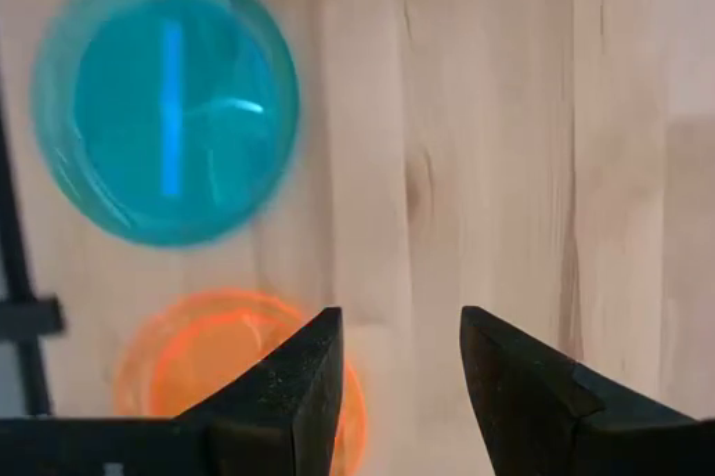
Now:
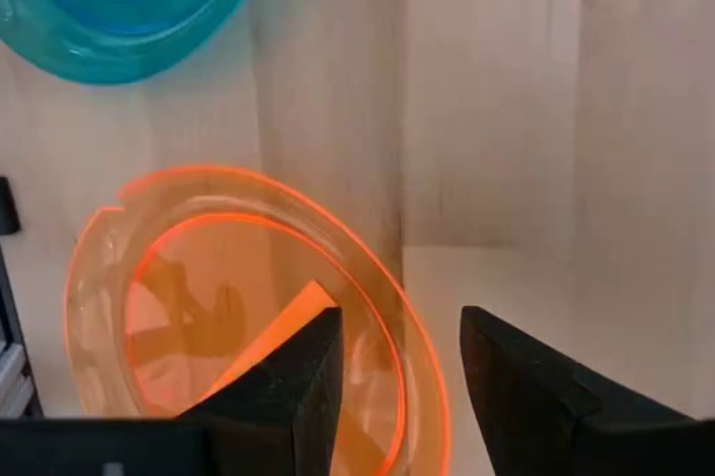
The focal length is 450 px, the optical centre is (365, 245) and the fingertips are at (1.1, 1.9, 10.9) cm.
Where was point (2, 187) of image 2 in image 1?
[54, 305]
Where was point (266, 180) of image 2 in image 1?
[261, 298]
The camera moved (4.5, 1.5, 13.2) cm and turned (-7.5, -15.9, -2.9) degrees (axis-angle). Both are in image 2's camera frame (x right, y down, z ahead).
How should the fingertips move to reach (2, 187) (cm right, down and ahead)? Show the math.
In image 1: (54, 305)
Lens distortion: small
Without the rotation = (54, 305) rotated by (7.5, 15.9, 2.9) degrees = (213, 231)
Disparity in x = 213 − 2 = 211 px
Pixels from centre = 213 − 365 = -152 px
Depth = (focal length × move right − pixels from centre × move ahead) ÷ disparity = (450 × 4.5 − (-152) × 13.2) ÷ 211 = (2025 − (-2006.4)) ÷ 211 = 4031.4 ÷ 211 = 19.1 cm
Right of the camera ≈ -15.6 cm
Down from the camera ≈ -2.5 cm
Offset = (right, down, depth) − fingertips = (-15.6, -2.5, 19.1) − (1.1, 1.9, 10.9) = (-16.7, -4.4, 8.2) cm
Between the fingers? no
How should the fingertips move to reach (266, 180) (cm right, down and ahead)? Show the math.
In image 1: (261, 298)
Lens distortion: small
Without the rotation = (261, 298) rotated by (7.5, 15.9, 2.9) degrees = (387, 236)
Disparity in x = 387 − 266 = 121 px
Pixels from centre = 387 − 365 = 22 px
Depth = (focal length × move right − pixels from centre × move ahead) ÷ disparity = (450 × 4.5 − 22 × 13.2) ÷ 121 = (2025 − 290.4) ÷ 121 = 1734.6 ÷ 121 = 14.3 cm
Right of the camera = (x − centre x) × depth ÷ focal length = (266 − 365) × 14.3 ÷ 450 = -3.1 cm
Down from the camera = (y − centre y) × depth ÷ focal length = (180 − 245) × 14.3 ÷ 450 = -2.1 cm
Offset = (right, down, depth) − fingertips = (-3.1, -2.1, 14.3) − (1.1, 1.9, 10.9) = (-4.2, -4.0, 3.4) cm
Between the fingers? no
